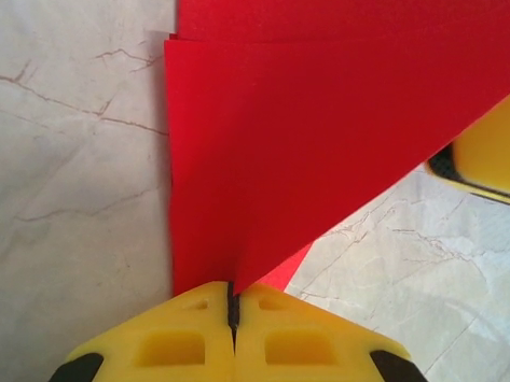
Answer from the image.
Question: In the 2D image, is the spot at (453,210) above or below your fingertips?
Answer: Above.

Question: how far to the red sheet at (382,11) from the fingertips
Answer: About 2.7 inches.

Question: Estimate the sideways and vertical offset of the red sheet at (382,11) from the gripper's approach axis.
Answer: 1.0 inches right, 2.4 inches up.

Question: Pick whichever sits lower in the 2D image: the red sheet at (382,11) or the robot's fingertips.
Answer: The robot's fingertips.

